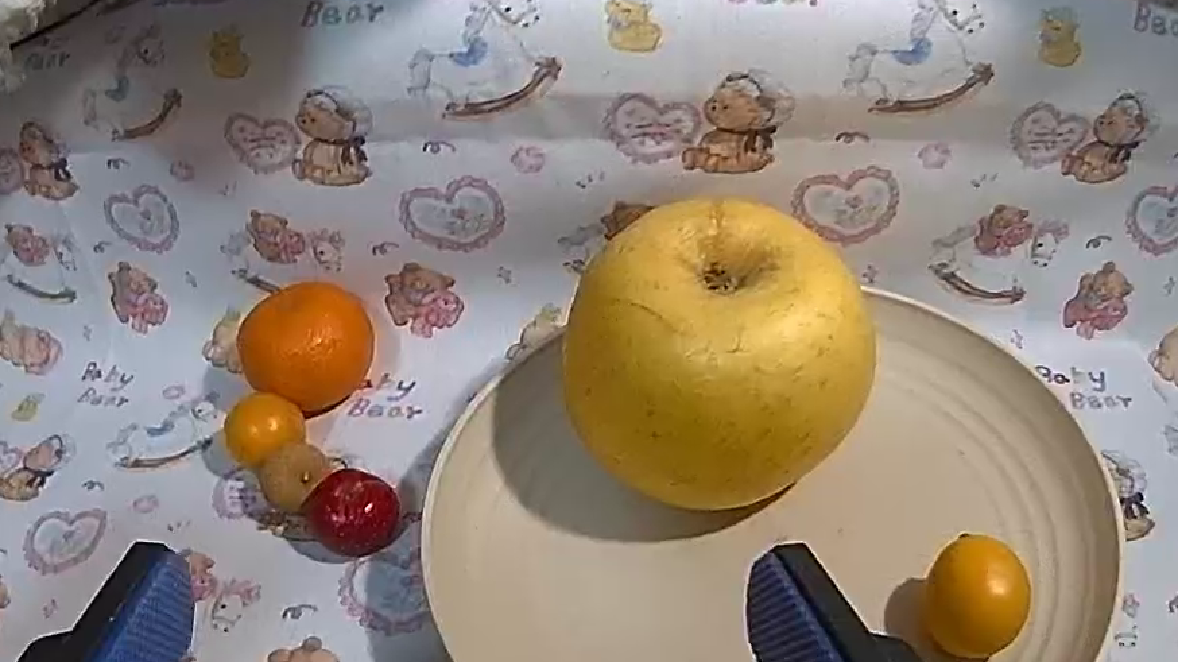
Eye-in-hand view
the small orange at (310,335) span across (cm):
5
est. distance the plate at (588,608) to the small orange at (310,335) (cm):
14
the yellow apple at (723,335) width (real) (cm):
8
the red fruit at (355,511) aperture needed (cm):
3
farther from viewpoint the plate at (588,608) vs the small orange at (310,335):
small orange
